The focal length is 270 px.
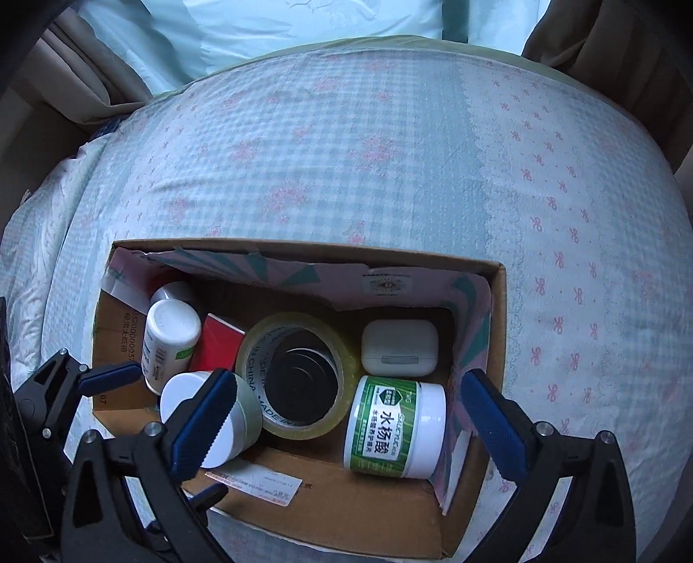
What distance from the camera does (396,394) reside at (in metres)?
0.143

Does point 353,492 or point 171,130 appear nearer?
point 353,492

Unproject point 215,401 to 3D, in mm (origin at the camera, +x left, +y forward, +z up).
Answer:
(52, 90, -41)

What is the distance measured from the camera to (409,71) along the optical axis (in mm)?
272

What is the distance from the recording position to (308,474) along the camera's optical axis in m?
0.165

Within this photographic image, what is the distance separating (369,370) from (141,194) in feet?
1.502

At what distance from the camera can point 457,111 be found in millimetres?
243

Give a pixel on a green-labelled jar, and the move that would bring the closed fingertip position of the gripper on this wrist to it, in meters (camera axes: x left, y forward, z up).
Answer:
(392, 429), offset (-0.024, 0.004, -0.037)

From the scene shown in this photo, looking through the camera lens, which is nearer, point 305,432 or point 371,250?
point 371,250

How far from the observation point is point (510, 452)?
0.066 m

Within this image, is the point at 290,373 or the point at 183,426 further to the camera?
the point at 290,373

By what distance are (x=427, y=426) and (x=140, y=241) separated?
0.246m

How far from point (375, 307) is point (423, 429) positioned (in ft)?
0.352

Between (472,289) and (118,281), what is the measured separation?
29.6 centimetres

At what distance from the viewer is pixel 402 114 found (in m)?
0.255

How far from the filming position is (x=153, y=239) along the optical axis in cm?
16.1

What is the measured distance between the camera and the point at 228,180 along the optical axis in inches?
11.13

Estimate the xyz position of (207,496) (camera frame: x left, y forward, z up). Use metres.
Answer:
(0.073, 0.095, -0.104)
